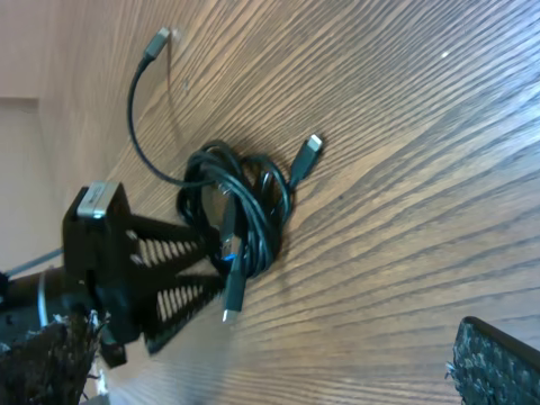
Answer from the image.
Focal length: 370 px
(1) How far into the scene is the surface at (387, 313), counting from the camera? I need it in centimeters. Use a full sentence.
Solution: Along the camera's viewing axis, the surface at (387, 313) is 19.2 centimeters out.
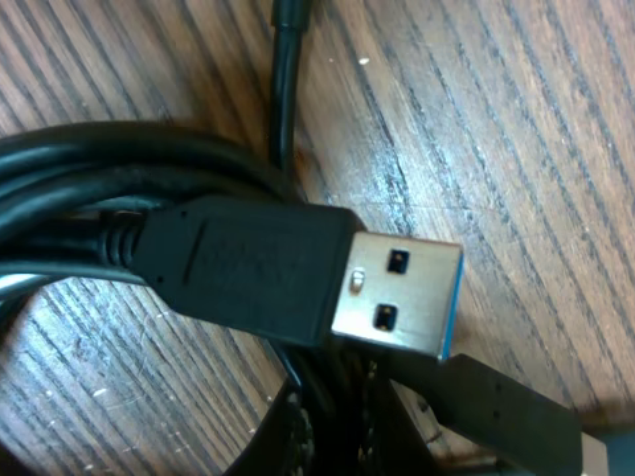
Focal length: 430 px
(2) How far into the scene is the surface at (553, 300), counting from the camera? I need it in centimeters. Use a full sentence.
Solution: Along the camera's viewing axis, the surface at (553, 300) is 9.7 centimeters out.
